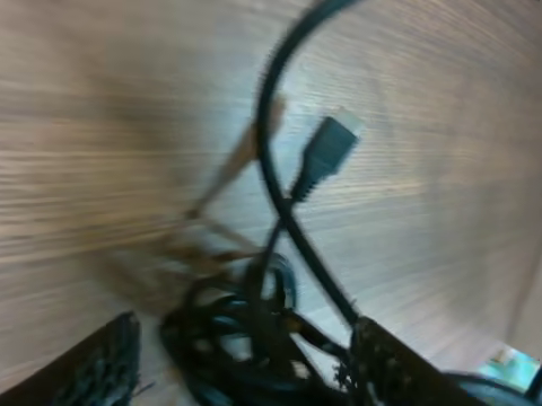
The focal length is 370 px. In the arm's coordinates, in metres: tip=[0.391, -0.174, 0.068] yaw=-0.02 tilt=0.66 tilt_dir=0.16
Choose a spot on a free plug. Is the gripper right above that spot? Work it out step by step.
Free plug: at (329, 143)
Spot straight below the gripper: (131, 229)
Error right in the image ≈ 0.089 m
Error up in the image ≈ 0.032 m
Image right, in the arm's axes = (cos(yaw), sin(yaw)) = (cos(-0.02), sin(-0.02)) = (1.000, -0.020)
Image up, in the arm's axes = (-sin(yaw), cos(yaw)) = (0.020, 1.000)
Move = error right · image right + error up · image up = 0.089 · (1.000, -0.020) + 0.032 · (0.020, 1.000) = (0.090, 0.030) m
Target = tip + move = (0.391, -0.174) + (0.090, 0.030) = (0.481, -0.144) m
Distance to move = √(0.090² + 0.030²) = 0.095 m
Lined up (within 0.02 m)? 0.095 ≥ 0.02, so no
